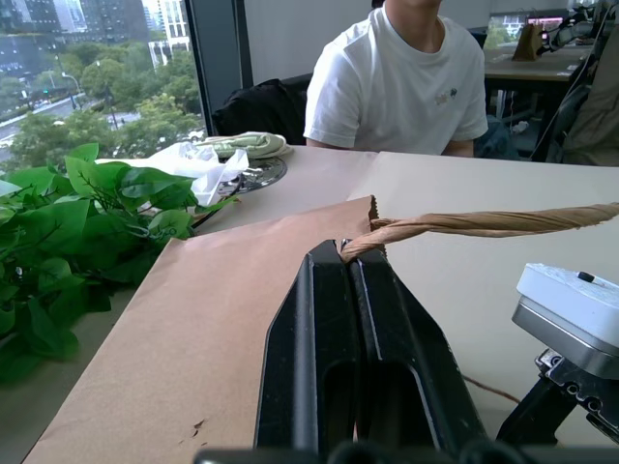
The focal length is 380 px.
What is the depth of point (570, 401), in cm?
15.2
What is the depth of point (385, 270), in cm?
7.5
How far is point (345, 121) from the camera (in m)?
0.842
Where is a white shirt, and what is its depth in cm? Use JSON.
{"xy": [381, 94], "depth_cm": 83.5}
